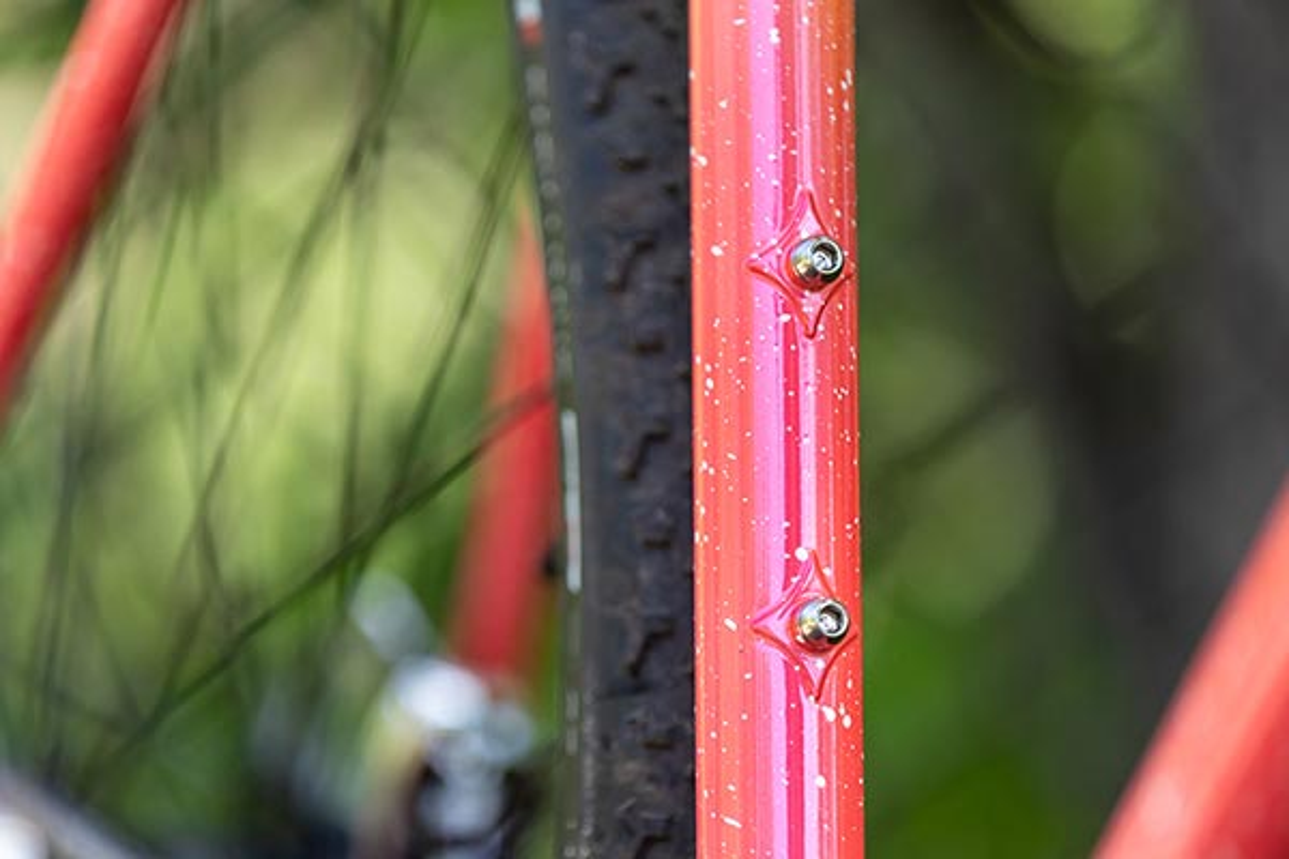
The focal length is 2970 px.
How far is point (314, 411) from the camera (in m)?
0.888
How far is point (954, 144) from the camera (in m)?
0.760
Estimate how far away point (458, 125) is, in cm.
88.3
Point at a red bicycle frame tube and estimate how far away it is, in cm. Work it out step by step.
Pixel: (514, 494)
Edge pixels: (497, 679), (531, 228)
Span in pixels = √((531 − 497)² + (679 − 228)²) = 452 px
Real span ≈ 11.0 cm
Depth = focal length × real span / span in pixels = 2970 × 11.0 / 452 = 72.3 cm
